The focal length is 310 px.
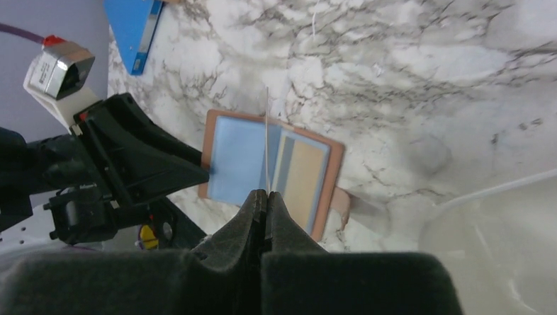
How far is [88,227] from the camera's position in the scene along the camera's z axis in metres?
0.460

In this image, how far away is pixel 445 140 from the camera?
0.219 metres

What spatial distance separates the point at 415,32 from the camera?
22.6cm

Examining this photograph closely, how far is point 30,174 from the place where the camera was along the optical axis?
302 millimetres

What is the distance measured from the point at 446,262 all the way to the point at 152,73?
0.496 meters

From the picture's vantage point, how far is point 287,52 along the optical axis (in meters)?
0.311

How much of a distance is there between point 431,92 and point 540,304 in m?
0.153

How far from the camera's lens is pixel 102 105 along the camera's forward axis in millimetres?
297

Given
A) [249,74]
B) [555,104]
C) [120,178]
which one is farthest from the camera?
[249,74]

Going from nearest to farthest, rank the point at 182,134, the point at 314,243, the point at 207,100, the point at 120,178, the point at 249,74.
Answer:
the point at 314,243
the point at 120,178
the point at 249,74
the point at 207,100
the point at 182,134

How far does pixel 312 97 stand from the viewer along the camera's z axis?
297 mm

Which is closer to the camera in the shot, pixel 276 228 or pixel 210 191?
pixel 276 228

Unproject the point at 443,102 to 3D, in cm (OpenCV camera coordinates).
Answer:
(11.8, -3.9, 21.8)

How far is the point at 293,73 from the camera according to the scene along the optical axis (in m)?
0.309

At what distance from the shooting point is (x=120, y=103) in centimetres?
31.2

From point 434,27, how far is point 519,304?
0.641 feet

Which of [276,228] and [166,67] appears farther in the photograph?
[166,67]

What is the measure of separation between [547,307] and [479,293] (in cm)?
3.6

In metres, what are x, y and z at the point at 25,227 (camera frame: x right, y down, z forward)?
(-0.363, 0.100, 0.436)

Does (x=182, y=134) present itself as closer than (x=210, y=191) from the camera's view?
No

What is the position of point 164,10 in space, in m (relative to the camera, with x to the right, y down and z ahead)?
(-0.174, -0.226, 0.469)

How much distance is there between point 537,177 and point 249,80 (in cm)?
27.5

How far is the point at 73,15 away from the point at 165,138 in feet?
1.598
